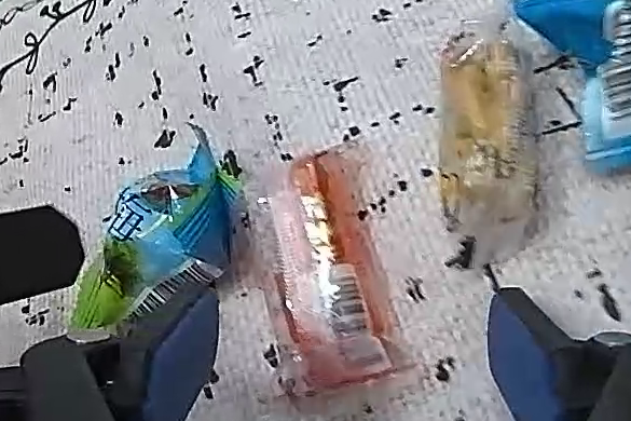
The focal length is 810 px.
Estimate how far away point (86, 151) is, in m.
0.266
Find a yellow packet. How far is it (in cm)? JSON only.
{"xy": [490, 141], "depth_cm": 17.4}
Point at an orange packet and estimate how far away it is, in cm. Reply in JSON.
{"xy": [334, 275], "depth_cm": 17.8}
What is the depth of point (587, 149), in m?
0.169
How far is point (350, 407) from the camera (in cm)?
17.5
